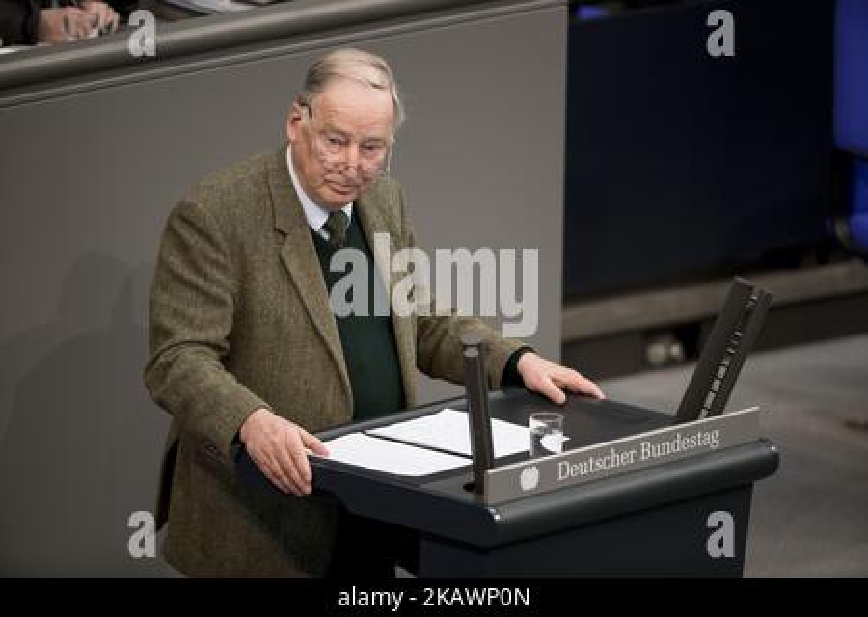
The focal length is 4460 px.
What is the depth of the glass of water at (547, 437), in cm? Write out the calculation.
Edges: (547, 411), (547, 455)
Real size ≈ 6.7 cm
Size in the image = 455 − 411 = 44 px
Depth = focal length × real size / size in the image = 4460 × 6.7 / 44 = 679.1 cm
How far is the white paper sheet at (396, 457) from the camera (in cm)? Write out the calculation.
Edges: (324, 442), (451, 470)
Real size ≈ 19.7 cm
Size in the image = √((451 − 324)² + (470 − 442)²) = 130 px
Depth = focal length × real size / size in the image = 4460 × 19.7 / 130 = 675.9 cm
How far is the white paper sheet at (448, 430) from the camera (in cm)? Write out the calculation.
Edges: (367, 430), (529, 450)
Real size ≈ 25.9 cm
Size in the image = √((529 − 367)² + (450 − 430)²) = 163 px
Depth = focal length × real size / size in the image = 4460 × 25.9 / 163 = 708.7 cm
